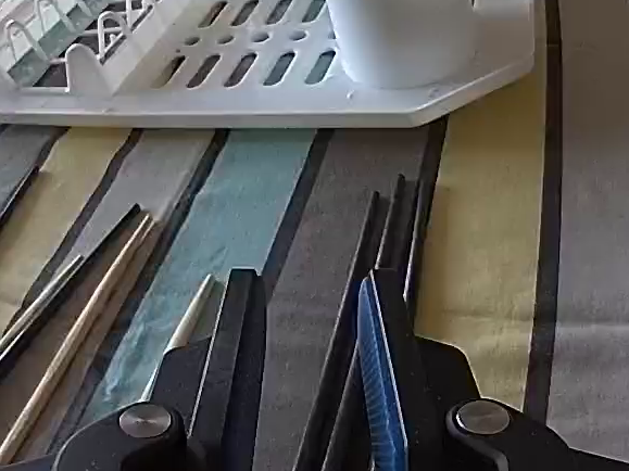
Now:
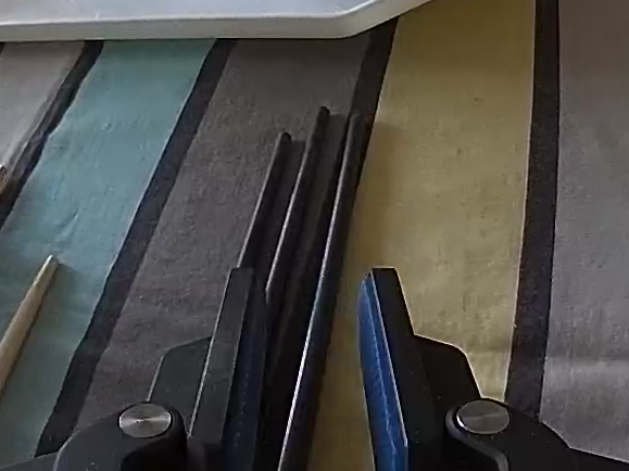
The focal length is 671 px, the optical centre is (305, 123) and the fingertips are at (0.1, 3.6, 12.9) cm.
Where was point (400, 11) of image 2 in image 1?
[452, 109]
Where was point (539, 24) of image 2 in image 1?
[548, 115]
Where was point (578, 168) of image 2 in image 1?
[575, 209]
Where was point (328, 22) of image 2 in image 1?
[401, 116]
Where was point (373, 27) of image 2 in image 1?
[433, 120]
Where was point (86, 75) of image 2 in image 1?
[219, 154]
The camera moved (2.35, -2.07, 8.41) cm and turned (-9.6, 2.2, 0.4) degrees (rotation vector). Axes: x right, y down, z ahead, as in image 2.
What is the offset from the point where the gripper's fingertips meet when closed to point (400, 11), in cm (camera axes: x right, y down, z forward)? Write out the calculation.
In image 1: (452, 109)
Lens distortion: too large to triangulate
Estimated depth ≈ 19.2 cm
Right of the camera = (x - centre x) * depth / focal length = (400 - 305) * 19.2 / 671 = 2.7 cm
Down from the camera = (y - centre y) * depth / focal length = (11 - 123) * 19.2 / 671 = -3.2 cm
Offset = (right, down, depth) - fingertips = (2.7, -3.2, 19.2) - (0.1, 3.6, 12.9) = (2.6, -6.8, 6.3) cm
Would closing now pinch that exact spot? no
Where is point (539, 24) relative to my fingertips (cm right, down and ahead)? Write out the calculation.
In image 1: (548, 115)
Lens distortion: too large to triangulate
Estimated depth ≈ 20.1 cm
Right of the camera ≈ 7.4 cm
Down from the camera ≈ -3.1 cm
Offset = (right, down, depth) - fingertips = (7.4, -3.1, 20.1) - (0.1, 3.6, 12.9) = (7.3, -6.7, 7.2) cm
Would closing now pinch that exact spot? no
